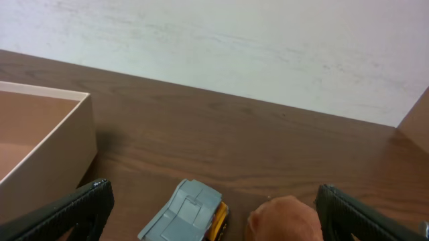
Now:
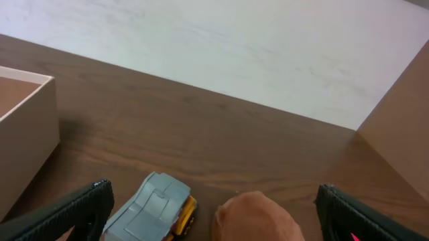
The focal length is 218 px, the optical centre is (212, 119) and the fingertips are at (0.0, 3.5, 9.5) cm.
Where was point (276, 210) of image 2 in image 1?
[312, 215]
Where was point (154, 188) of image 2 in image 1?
[186, 195]
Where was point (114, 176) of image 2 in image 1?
[148, 184]
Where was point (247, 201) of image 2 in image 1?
[280, 206]
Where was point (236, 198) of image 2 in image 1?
[269, 203]
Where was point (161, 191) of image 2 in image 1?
[194, 198]
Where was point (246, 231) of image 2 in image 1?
[281, 237]
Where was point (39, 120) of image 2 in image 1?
[79, 134]
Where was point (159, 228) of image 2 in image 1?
[193, 234]
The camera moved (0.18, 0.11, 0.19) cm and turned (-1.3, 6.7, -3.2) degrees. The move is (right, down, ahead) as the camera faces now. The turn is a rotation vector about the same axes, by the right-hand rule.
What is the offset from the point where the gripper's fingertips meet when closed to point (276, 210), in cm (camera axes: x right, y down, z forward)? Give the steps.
Same point in image 1: (312, 215)
Lens distortion: small
Without the rotation = (312, 215) rotated by (1.3, -6.7, 3.2) degrees = (277, 210)
Parallax in x = 277 - 276 = 1 px, too small to triangulate
Estimated depth: about 21.9 cm
Right of the camera = (x - centre x) * depth / focal length = (276 - 212) * 21.9 / 218 = 6.4 cm
Down from the camera = (y - centre y) * depth / focal length = (210 - 119) * 21.9 / 218 = 9.1 cm
From the fingertips = (right, down, depth) - fingertips = (6.4, 9.1, 21.9) - (0.0, 3.5, 9.5) = (6.4, 5.6, 12.4) cm
Between the fingers? no
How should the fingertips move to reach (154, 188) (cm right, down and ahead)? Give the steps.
Same point in image 1: (186, 195)
Lens distortion: small
Without the rotation = (186, 195) rotated by (1.3, -6.7, 3.2) degrees = (156, 189)
Parallax in x = 156 - 154 = 2 px, too small to triangulate
Estimated depth: about 20.3 cm
Right of the camera = (x - centre x) * depth / focal length = (154 - 212) * 20.3 / 218 = -5.4 cm
Down from the camera = (y - centre y) * depth / focal length = (188 - 119) * 20.3 / 218 = 6.4 cm
From the fingertips = (right, down, depth) - fingertips = (-5.4, 6.4, 20.3) - (0.0, 3.5, 9.5) = (-5.4, 2.9, 10.8) cm
Between the fingers? no
